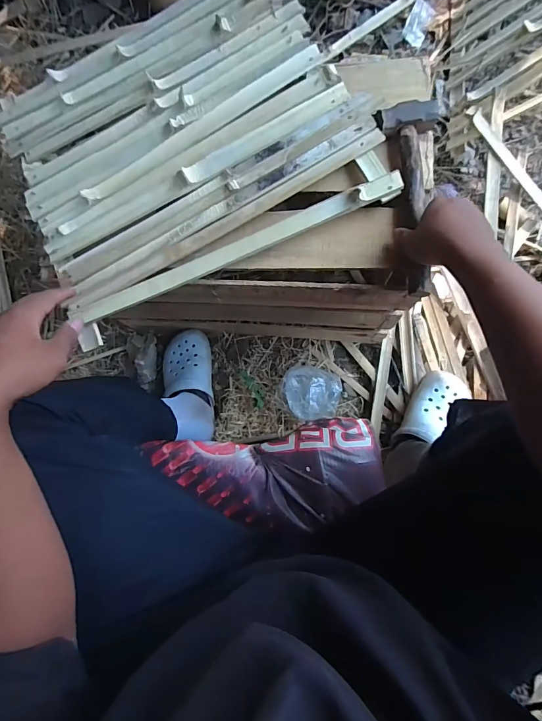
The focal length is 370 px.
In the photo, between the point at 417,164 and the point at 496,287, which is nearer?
the point at 496,287

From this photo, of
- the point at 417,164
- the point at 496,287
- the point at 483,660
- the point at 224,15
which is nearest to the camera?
the point at 496,287

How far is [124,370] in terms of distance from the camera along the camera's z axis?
2.883ft

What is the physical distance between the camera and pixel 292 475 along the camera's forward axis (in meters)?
0.58

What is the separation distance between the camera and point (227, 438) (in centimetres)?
80.2

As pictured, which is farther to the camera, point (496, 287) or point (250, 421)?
point (250, 421)

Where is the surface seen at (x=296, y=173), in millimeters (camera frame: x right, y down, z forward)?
(35, -263, 528)

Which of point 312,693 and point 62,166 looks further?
point 62,166

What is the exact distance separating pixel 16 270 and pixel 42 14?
692mm

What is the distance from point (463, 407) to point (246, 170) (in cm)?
49.0

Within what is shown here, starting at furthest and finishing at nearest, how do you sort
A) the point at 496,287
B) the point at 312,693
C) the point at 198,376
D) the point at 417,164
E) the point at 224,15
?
the point at 198,376 > the point at 224,15 > the point at 417,164 > the point at 496,287 > the point at 312,693

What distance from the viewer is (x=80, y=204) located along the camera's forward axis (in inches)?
21.75

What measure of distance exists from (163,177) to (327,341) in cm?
48.8

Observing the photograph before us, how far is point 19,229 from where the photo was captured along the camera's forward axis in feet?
3.03

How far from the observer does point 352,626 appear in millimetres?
269

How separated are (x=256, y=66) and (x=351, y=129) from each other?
0.18 m

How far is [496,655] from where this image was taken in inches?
15.59

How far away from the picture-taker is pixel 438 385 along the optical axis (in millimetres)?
743

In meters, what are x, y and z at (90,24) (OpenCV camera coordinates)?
(-0.483, -0.896, 0.975)

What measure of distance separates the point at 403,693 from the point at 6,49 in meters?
1.40

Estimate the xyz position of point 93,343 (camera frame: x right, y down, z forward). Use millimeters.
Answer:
(-257, -24, 522)

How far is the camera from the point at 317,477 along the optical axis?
58.0cm

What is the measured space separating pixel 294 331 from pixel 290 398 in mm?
152
